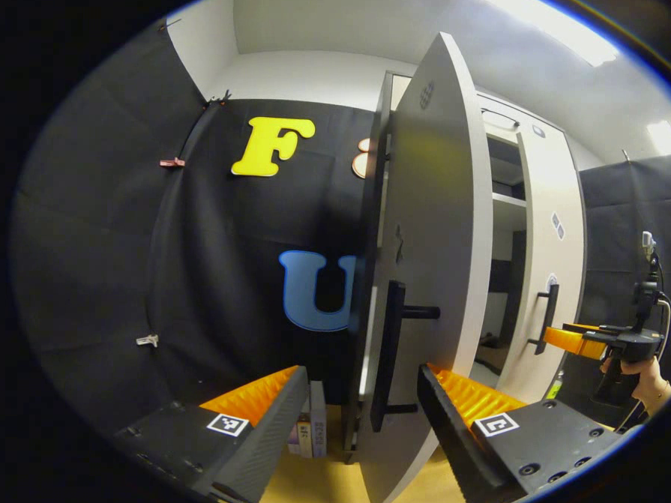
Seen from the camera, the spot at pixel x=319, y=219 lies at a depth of 85.4 centimetres.
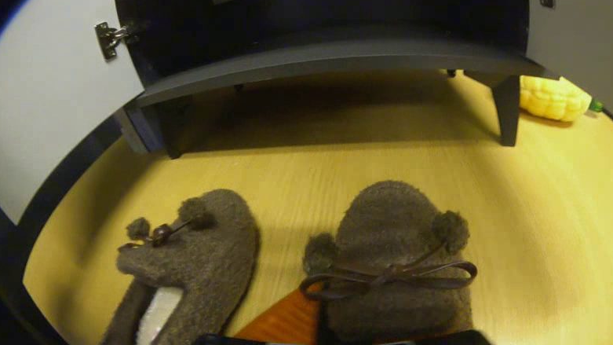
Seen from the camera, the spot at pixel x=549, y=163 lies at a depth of 17.3 centimetres.
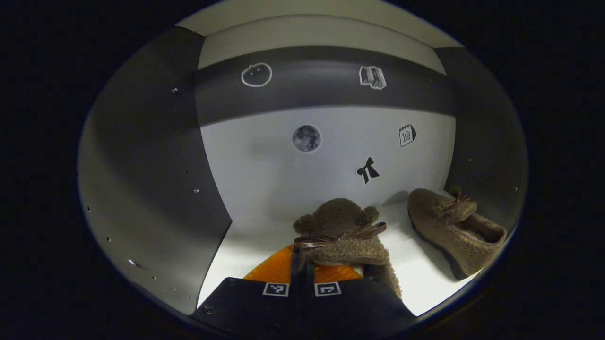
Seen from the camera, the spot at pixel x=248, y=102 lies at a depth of 17.3 centimetres.
